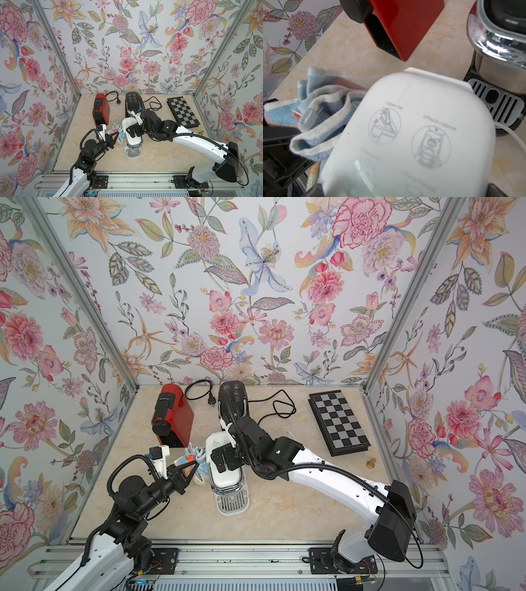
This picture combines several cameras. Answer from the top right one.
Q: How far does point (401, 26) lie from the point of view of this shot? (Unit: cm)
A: 34.2
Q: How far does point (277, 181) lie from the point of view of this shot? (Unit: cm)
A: 15.4
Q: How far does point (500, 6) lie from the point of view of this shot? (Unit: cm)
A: 11.9
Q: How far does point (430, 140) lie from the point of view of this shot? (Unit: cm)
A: 9.4
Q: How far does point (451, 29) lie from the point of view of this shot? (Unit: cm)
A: 39.6
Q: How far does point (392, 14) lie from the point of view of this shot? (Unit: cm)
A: 31.1
